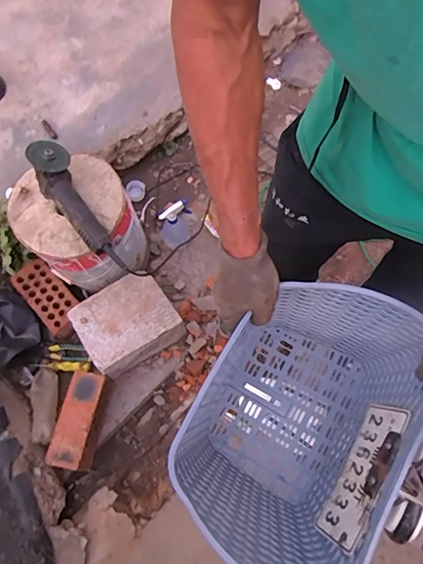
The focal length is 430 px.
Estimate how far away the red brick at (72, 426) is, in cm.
112.5
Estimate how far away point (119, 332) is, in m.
1.13
